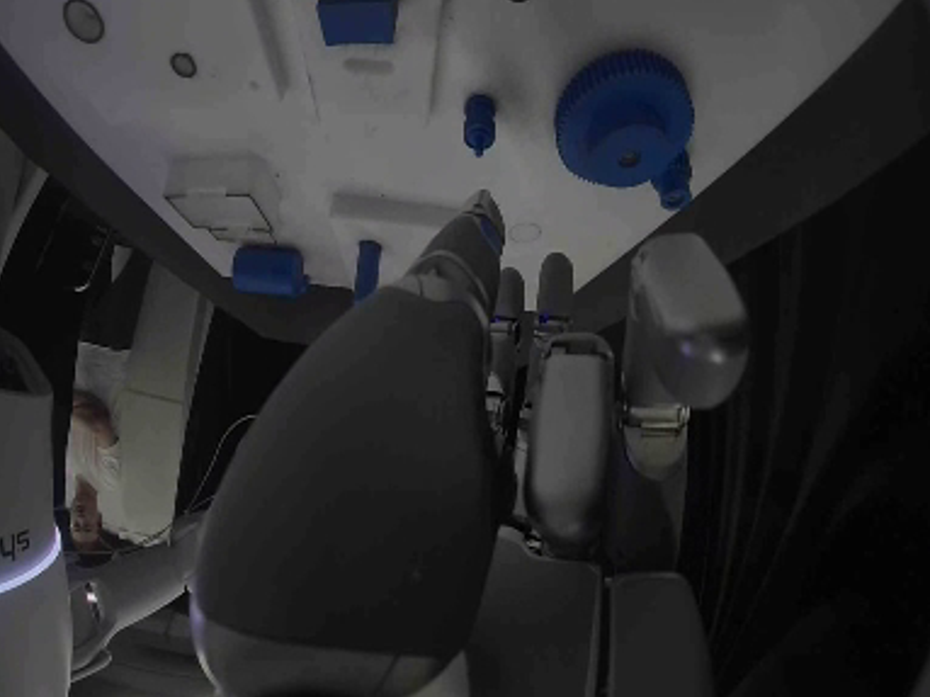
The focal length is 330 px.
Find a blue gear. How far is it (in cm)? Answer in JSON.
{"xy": [622, 115], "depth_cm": 10.2}
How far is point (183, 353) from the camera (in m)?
1.34
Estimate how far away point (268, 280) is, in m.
0.26
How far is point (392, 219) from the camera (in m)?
0.20
